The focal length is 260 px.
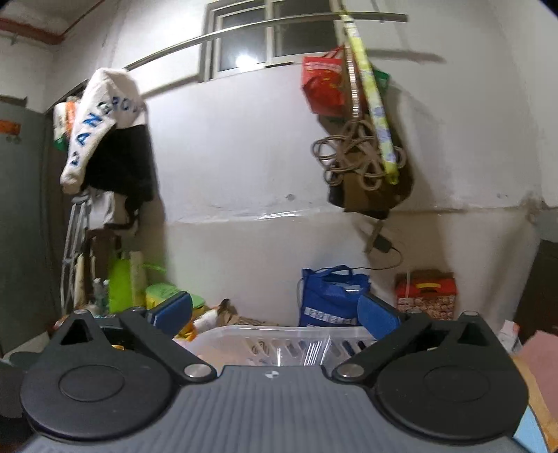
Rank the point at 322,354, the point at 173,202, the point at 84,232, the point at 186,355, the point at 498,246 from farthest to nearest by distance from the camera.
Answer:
the point at 84,232, the point at 173,202, the point at 498,246, the point at 322,354, the point at 186,355

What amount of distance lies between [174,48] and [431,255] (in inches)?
58.41

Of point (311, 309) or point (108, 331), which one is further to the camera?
point (311, 309)

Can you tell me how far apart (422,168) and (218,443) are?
1075 mm

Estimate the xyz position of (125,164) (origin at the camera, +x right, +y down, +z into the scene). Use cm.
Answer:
(-68.8, -31.6, 101.7)

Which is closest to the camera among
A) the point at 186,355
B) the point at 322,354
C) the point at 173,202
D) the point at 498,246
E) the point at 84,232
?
the point at 186,355

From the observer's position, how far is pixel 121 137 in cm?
99.2

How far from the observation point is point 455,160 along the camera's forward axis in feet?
2.756

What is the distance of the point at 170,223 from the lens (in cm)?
118.9

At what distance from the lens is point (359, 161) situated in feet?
2.399

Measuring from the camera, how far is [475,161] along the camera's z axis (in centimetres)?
81.2

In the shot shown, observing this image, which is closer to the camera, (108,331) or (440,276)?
(108,331)

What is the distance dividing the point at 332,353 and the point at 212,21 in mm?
1654

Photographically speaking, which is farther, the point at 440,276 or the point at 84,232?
the point at 84,232

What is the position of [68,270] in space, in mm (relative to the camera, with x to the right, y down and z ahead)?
(-1333, 234, 1265)

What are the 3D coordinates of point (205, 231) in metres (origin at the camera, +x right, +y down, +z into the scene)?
(-0.315, -0.010, 1.139)

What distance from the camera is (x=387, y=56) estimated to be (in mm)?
858

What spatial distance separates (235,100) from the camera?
105.3 cm

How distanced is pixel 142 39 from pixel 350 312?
6.350 ft

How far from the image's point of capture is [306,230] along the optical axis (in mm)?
1026

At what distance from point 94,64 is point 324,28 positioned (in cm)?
168.6

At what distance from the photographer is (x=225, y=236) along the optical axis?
111.7 cm

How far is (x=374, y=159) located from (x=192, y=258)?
0.890m
